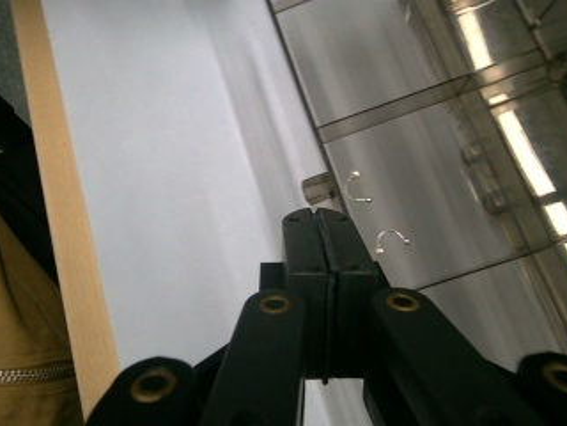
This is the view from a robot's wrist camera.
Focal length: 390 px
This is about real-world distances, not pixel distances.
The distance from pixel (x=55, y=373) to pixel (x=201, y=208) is 13.8 cm.
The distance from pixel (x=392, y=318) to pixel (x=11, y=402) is 24.0 cm.
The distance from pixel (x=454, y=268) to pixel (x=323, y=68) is 12.6 cm.
